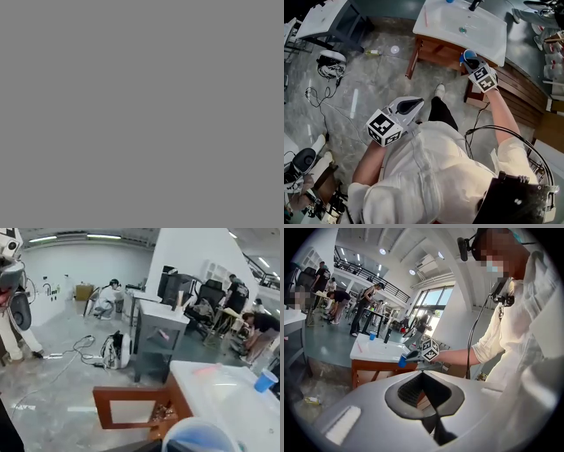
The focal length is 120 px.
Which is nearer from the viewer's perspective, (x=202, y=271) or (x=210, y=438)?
(x=210, y=438)

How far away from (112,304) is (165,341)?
233.6 centimetres

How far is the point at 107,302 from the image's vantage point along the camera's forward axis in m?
3.234

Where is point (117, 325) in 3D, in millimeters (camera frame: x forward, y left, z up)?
(2885, 491, 325)

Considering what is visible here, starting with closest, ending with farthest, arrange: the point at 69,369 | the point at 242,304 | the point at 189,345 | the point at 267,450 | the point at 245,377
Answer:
the point at 267,450 → the point at 245,377 → the point at 69,369 → the point at 189,345 → the point at 242,304

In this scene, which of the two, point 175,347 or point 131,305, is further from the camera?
point 131,305

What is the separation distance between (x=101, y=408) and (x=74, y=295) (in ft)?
17.377

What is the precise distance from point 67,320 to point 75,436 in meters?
2.720

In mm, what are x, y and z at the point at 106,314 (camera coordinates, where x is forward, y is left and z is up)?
(3264, 844, 662)

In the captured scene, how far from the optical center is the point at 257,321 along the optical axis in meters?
1.540

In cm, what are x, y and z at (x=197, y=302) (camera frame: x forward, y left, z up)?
(237.9, -112.4, 82.2)

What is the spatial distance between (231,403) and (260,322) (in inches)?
82.36

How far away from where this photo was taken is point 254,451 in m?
0.167

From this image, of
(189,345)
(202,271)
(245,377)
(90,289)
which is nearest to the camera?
(245,377)

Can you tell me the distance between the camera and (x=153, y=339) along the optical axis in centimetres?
139.1

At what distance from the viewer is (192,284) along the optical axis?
234.1cm

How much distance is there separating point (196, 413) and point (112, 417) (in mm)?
363

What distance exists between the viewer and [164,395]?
15.94 inches

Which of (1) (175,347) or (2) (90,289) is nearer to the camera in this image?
(1) (175,347)

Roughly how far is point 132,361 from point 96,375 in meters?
0.512

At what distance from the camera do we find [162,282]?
274.1cm

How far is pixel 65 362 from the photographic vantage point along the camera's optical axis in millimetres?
1532

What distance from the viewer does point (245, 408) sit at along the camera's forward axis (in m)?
0.275
